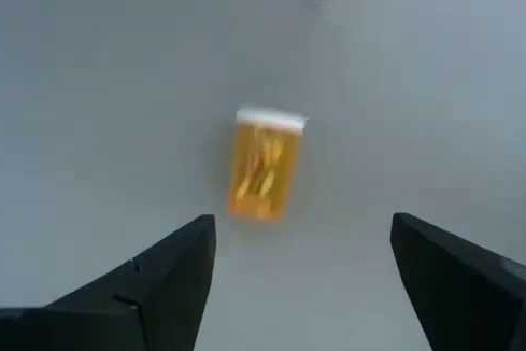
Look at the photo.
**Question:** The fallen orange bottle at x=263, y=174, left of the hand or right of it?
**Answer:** left

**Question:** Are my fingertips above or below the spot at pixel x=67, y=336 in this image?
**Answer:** above

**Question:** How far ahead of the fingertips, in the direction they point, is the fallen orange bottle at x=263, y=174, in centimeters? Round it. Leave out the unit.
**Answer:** 13

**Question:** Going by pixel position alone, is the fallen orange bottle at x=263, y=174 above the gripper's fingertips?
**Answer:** yes

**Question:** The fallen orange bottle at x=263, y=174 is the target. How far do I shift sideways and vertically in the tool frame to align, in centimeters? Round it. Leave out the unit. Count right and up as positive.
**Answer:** [-2, -3]

